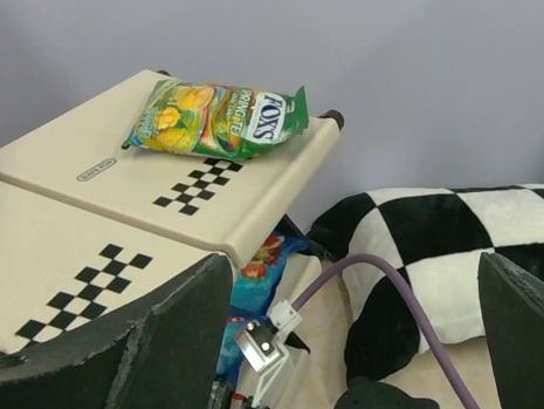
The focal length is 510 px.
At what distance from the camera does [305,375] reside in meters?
0.794

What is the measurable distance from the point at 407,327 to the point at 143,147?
0.450m

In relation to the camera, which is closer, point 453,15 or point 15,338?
point 15,338

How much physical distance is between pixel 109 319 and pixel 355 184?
91.3 cm

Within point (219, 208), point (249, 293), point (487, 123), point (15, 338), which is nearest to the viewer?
point (15, 338)

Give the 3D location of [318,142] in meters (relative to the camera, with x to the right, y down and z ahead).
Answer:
(0.049, -0.064, 0.517)

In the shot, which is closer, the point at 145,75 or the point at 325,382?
the point at 145,75

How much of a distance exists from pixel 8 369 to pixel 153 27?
72.3 cm

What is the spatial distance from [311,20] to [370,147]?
276mm

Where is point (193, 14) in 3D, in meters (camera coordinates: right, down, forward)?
(-0.107, -0.267, 0.730)

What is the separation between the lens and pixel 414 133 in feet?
3.110

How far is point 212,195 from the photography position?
44.5cm

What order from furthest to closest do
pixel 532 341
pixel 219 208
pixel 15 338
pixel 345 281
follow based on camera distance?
1. pixel 345 281
2. pixel 219 208
3. pixel 15 338
4. pixel 532 341

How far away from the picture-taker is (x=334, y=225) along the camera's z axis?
3.163 ft

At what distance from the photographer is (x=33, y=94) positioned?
0.742 m

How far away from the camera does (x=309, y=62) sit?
81.2 centimetres

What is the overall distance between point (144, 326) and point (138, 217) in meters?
0.336

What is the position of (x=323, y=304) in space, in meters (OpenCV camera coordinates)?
(0.095, 0.177, 0.906)

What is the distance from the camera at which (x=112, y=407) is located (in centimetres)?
7.9

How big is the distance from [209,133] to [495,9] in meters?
0.628

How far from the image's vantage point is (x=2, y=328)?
330 mm

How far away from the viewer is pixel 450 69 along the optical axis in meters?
0.880

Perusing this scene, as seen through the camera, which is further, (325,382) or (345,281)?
(345,281)
